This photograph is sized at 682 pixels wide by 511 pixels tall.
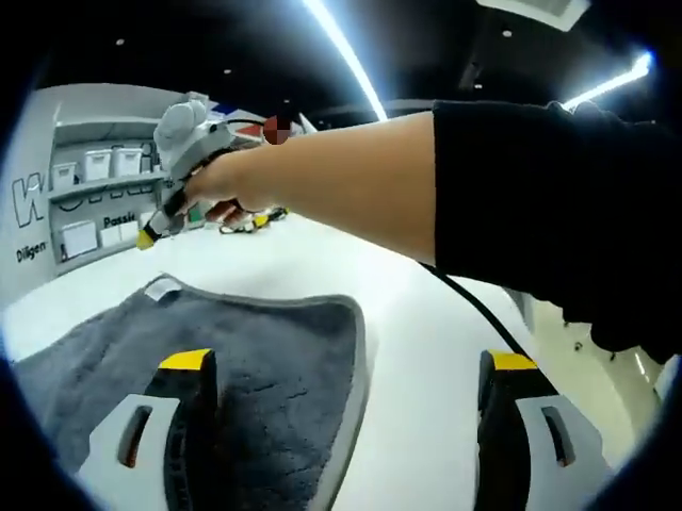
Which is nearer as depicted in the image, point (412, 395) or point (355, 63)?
point (412, 395)

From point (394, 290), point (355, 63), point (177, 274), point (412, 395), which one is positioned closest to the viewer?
point (412, 395)

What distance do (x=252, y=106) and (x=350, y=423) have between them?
175.53 inches

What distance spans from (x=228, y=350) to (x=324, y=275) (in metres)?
0.19

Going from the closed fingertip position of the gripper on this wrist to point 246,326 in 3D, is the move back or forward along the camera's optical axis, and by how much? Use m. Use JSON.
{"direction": "forward", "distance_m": 0.062}

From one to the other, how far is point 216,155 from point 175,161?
50mm

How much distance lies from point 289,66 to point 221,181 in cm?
335.1

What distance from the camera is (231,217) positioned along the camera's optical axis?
24.5cm

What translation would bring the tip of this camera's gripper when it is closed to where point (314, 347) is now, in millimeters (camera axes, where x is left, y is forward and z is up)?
(20, 36, -20)

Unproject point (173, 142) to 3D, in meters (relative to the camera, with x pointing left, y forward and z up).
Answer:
(0.180, 0.164, 0.118)

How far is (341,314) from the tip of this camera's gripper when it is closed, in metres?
0.05

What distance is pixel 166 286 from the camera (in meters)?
0.23

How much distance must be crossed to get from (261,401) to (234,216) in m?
0.21

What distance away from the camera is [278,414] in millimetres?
100

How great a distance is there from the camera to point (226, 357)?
0.14m

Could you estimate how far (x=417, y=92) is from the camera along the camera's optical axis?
3.36m

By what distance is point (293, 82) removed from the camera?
273.6 cm

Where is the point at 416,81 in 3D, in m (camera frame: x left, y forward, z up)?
(-1.242, 2.941, 3.021)

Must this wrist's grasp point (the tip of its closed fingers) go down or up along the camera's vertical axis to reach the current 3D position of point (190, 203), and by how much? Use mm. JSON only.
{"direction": "up", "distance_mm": 107}

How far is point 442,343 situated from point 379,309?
0.08 metres

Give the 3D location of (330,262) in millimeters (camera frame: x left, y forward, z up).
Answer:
(24, 384, -13)

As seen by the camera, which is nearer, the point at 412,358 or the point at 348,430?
the point at 348,430

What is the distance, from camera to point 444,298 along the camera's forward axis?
236 mm

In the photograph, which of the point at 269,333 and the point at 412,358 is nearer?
the point at 412,358

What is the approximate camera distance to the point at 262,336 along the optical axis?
17.3cm

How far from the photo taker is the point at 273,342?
166 millimetres

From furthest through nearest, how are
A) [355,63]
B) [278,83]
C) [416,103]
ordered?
1. [416,103]
2. [278,83]
3. [355,63]
